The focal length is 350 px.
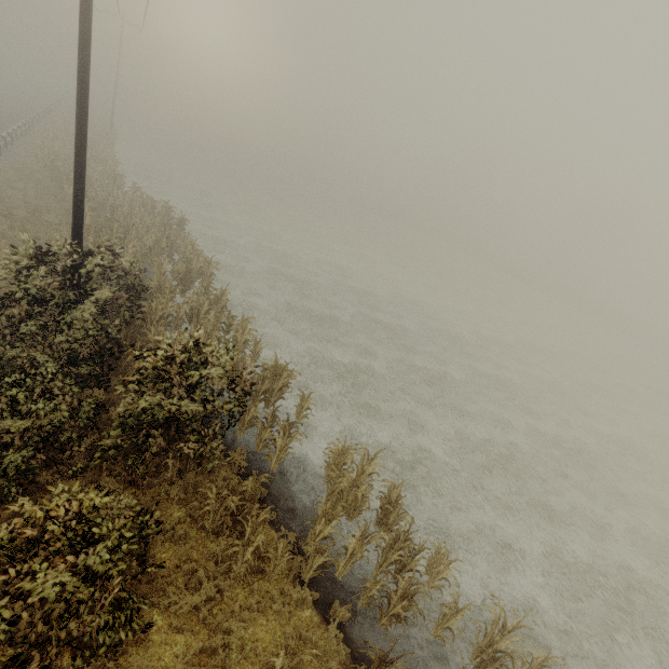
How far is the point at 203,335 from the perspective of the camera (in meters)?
12.1

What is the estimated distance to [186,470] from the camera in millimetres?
8705

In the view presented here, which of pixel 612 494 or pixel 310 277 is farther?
pixel 310 277

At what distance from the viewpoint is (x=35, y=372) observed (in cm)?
711

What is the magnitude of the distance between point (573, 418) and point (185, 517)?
20.7 m

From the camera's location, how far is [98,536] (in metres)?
4.99

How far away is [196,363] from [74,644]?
17.0 feet

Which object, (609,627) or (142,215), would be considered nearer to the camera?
(609,627)

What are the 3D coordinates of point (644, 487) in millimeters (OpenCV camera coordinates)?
(14404, 7081, 15788)

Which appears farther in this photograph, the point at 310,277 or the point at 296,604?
the point at 310,277

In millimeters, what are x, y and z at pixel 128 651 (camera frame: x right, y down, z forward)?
(-3318, 5110, 5571)

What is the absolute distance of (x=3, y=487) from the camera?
21.4 ft

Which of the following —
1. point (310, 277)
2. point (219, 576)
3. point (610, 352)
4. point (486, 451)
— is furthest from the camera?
point (610, 352)

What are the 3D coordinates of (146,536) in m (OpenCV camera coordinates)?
(-2.86, 3.07, 5.25)

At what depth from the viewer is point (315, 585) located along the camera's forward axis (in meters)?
7.57

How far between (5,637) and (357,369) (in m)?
13.3

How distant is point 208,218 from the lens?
29.4 m

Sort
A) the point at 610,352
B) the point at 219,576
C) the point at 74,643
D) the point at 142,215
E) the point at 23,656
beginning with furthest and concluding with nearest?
1. the point at 610,352
2. the point at 142,215
3. the point at 219,576
4. the point at 74,643
5. the point at 23,656
